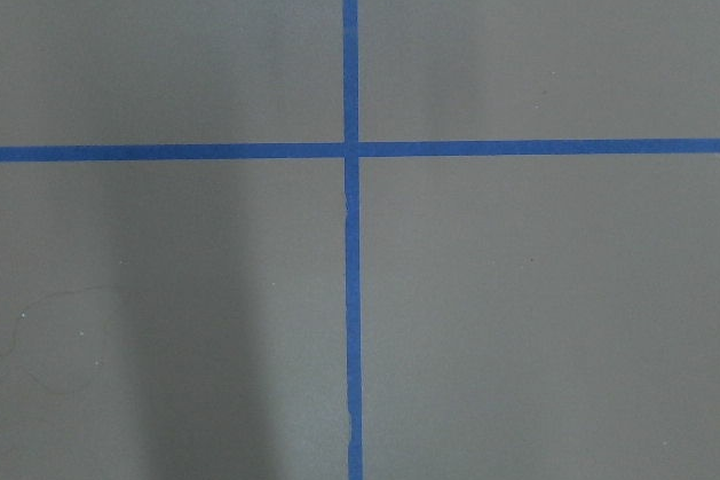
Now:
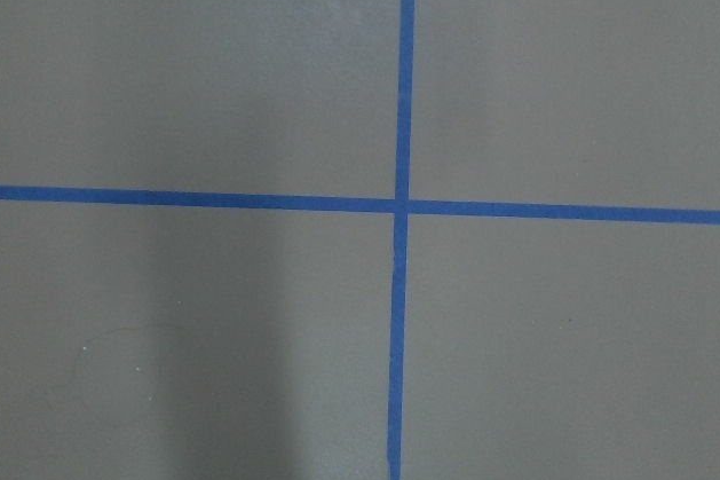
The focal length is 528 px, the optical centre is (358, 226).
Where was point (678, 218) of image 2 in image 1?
[638, 151]
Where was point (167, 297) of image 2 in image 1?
[108, 256]
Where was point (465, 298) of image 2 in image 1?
[422, 243]
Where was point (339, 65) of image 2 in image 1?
[278, 0]
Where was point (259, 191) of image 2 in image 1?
[199, 140]
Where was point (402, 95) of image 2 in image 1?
[347, 30]
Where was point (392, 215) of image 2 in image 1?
[342, 160]
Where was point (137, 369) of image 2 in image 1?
[82, 332]
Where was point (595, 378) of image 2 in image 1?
[557, 318]
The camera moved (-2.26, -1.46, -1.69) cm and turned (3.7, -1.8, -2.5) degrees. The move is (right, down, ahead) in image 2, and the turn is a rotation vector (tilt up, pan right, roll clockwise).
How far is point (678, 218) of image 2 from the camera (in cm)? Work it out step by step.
Match in image 1: (638, 151)
Lens distortion: small
Corrected for the turn = (638, 151) rotated by (-3.7, 1.8, 2.5) degrees = (660, 197)
Parallax in y = 197 - 218 = -21 px
Pixels from centre = 197 - 226 = -29 px
Depth = (focal length * move down - pixels from centre * move ahead) / parallax = (528 * (-1.46) - (-29) * (-1.69)) / (-21) = (-770.88 - 49.01) / (-21) = -819.89 / (-21) = 39.0 cm
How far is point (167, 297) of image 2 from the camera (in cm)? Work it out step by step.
Match in image 1: (108, 256)
Lens distortion: small
Corrected for the turn = (108, 256) rotated by (-3.7, 1.8, 2.5) degrees = (125, 279)
Parallax in x = 125 - 167 = -42 px
Pixels from centre = 125 - 358 = -233 px
Depth = (focal length * move right - pixels from centre * move ahead) / parallax = (528 * (-2.26) - (-233) * (-1.69)) / (-42) = (-1193.28 - 393.77) / (-42) = -1587.05 / (-42) = 37.8 cm
